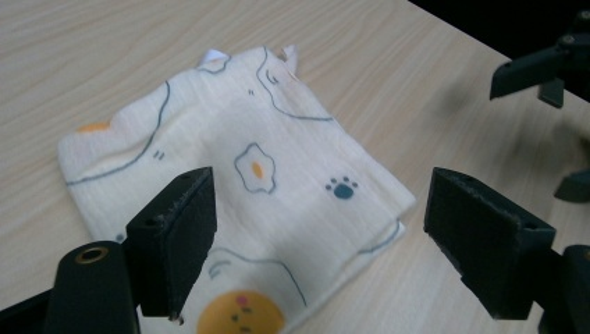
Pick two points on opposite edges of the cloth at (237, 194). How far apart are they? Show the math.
True size: about 14.5 cm
Edge pixels: (171, 80), (308, 316)
Apparent size = sqrt((308 - 171)^2 + (316 - 80)^2) = 273 px
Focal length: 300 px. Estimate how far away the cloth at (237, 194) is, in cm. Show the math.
Distance from the camera = focal length * true size / apparent size = 300 * 14.5 / 273 = 15.9 cm
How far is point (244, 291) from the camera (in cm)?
13.5
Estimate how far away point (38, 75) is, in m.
0.189
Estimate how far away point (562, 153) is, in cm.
24.0
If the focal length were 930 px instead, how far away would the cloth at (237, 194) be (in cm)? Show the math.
Distance from the camera = focal length * true size / apparent size = 930 * 14.5 / 273 = 49.4 cm
